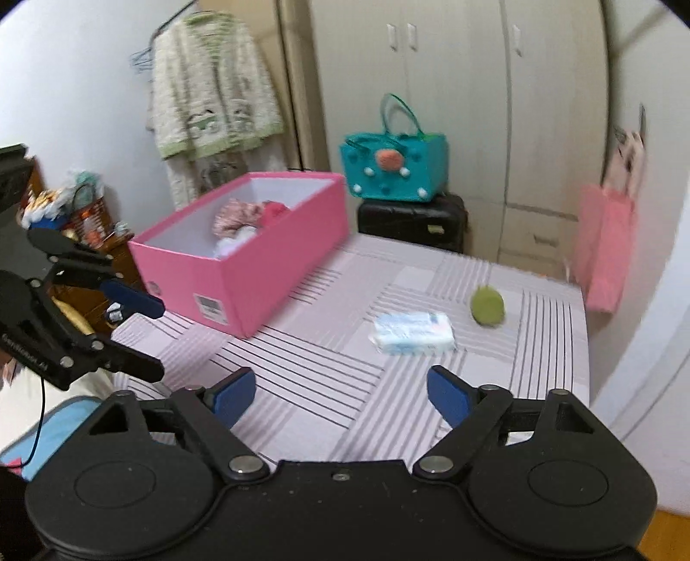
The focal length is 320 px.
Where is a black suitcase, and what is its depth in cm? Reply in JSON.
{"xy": [412, 220], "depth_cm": 97.0}
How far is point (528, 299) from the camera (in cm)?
37.2
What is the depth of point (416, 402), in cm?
27.4
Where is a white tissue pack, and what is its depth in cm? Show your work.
Location: (414, 333)
Opposite edges: (370, 334), (452, 331)
Span in the image = √((452 − 370)² + (334 − 331)²) = 82 px
True span ≈ 8.4 cm
Distance = focal length × true span / span in the image = 320 × 8.4 / 82 = 32.8 cm
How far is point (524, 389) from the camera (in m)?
0.27
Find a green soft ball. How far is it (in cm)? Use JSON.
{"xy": [487, 307], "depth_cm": 33.2}
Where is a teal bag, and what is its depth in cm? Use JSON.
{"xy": [395, 173], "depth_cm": 93.5}
